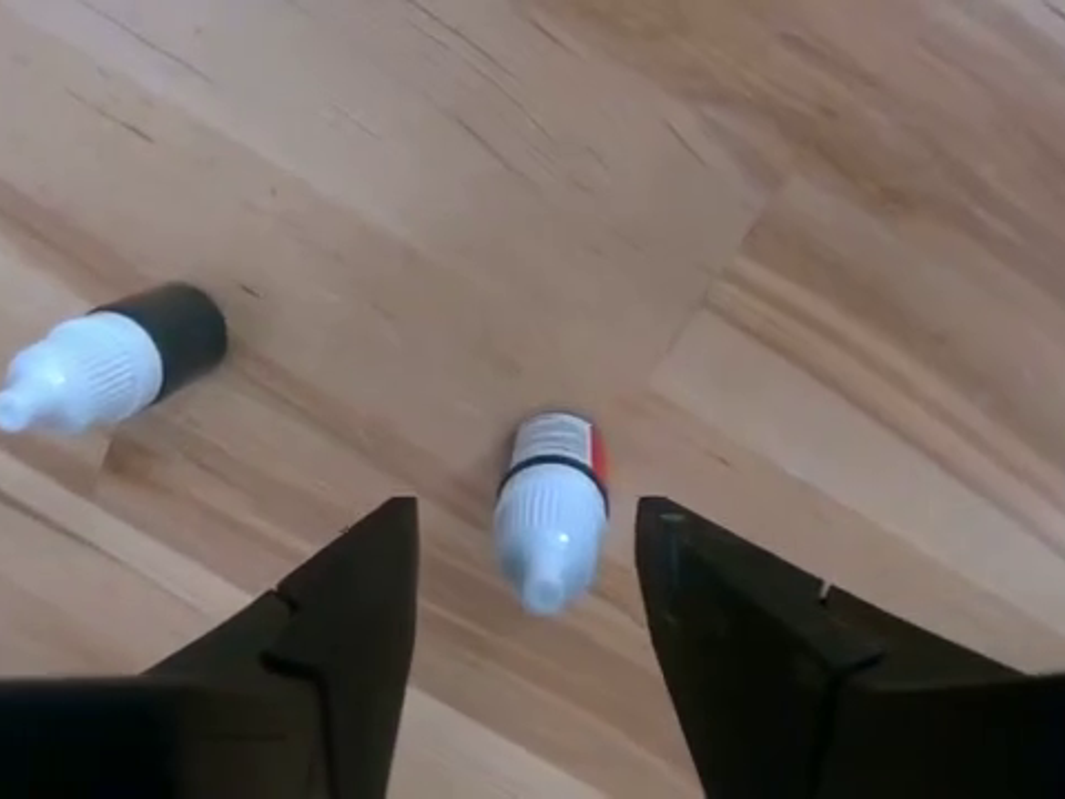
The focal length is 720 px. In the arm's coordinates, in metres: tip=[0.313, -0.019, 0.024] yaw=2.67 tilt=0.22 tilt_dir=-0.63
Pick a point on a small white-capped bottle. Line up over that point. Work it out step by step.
Small white-capped bottle: at (551, 509)
Spot straight below the gripper: (534, 523)
Offset right in the picture ≈ 0.003 m
Offset up in the picture ≈ 0.004 m
Picture right, in the arm's axes = (cos(yaw), sin(yaw)) = (cos(2.67), sin(2.67)) = (-0.891, 0.454)
Picture up, in the arm's axes = (-sin(yaw), cos(yaw)) = (-0.454, -0.891)
Move = offset right × picture right + offset up × picture up = 0.003 × (-0.891, 0.454) + 0.004 × (-0.454, -0.891) = (-0.004, -0.002) m
New position = tip + move = (0.313, -0.019) + (-0.004, -0.002) = (0.309, -0.021) m
Distance to move = √((-0.004)² + (-0.002)²) = 0.004 m
Lined up already (within 0.02 m)? 0.004 < 0.02, so yes
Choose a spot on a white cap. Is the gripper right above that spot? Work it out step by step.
White cap: at (87, 376)
Spot straight below the gripper: (534, 523)
Offset right in the picture ≈ -0.065 m
Offset up in the picture ≈ 0.023 m
Picture right, in the arm's axes = (cos(yaw), sin(yaw)) = (cos(2.67), sin(2.67)) = (-0.891, 0.454)
Picture up, in the arm's axes = (-sin(yaw), cos(yaw)) = (-0.454, -0.891)
Move = offset right × picture right + offset up × picture up = -0.065 × (-0.891, 0.454) + 0.023 × (-0.454, -0.891) = (0.047, -0.050) m
New position = tip + move = (0.313, -0.019) + (0.047, -0.050) = (0.360, -0.069) m
Distance to move = √(0.047² + (-0.050)²) = 0.069 m
Lined up (within 0.02 m)? 0.069 ≥ 0.02, so no
